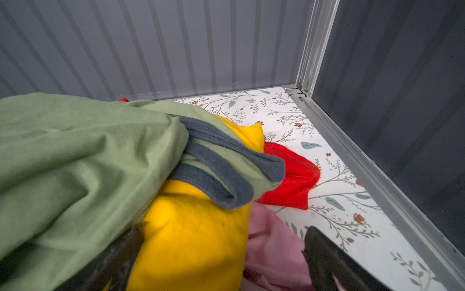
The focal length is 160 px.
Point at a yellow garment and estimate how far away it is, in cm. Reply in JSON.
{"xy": [191, 256], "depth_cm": 8.3}
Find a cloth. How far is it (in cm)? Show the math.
Pixel: (289, 195)
Opposite edges: (285, 206), (293, 152)
Size in pixels = sqrt((293 - 285)^2 + (206 - 152)^2) = 55 px
Actual size ≈ 7.5 cm
Distance from the camera = focal length * actual size / size in pixels = 160 * 7.5 / 55 = 21.8 cm
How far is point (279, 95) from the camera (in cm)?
40.4
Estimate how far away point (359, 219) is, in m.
0.192
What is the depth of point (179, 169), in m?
0.118
